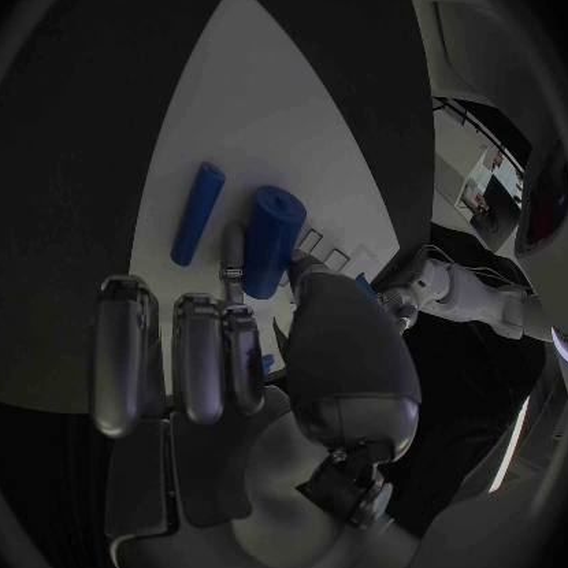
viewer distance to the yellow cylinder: Not in view
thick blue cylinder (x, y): (268, 237)
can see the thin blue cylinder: Yes
